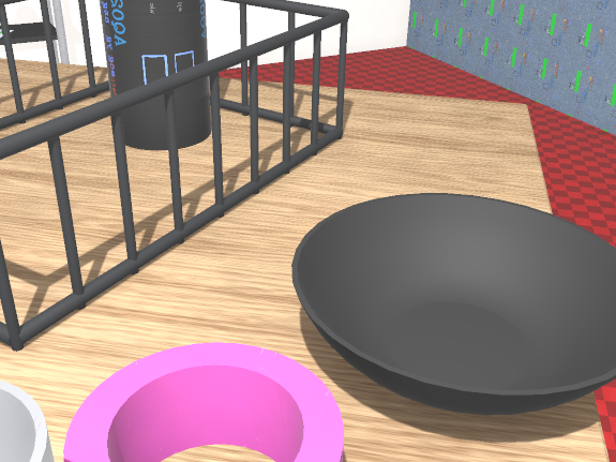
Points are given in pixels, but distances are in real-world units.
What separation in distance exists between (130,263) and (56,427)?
0.13 metres

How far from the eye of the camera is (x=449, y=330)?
16.23 inches

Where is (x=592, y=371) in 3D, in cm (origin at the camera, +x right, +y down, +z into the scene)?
(14.2, 7.0, 35.5)

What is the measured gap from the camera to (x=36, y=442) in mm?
197

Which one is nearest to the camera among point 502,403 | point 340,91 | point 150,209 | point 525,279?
point 502,403

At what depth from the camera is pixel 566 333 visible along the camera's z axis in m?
0.40

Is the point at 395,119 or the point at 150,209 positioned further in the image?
the point at 395,119

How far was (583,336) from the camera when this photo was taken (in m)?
0.39

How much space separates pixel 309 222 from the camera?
0.53 meters

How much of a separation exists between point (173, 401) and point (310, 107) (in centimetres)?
47.5

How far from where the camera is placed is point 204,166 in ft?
2.00

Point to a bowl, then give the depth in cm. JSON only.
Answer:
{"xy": [474, 301], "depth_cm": 43.7}

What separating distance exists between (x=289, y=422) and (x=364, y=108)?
0.49 m

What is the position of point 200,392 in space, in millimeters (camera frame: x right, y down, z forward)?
(-48, 72, 321)

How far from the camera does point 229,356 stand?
0.32 m

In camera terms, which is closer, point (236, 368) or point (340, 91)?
point (236, 368)

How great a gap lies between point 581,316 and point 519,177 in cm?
22.8

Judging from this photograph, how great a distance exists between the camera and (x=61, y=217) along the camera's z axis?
0.40 meters
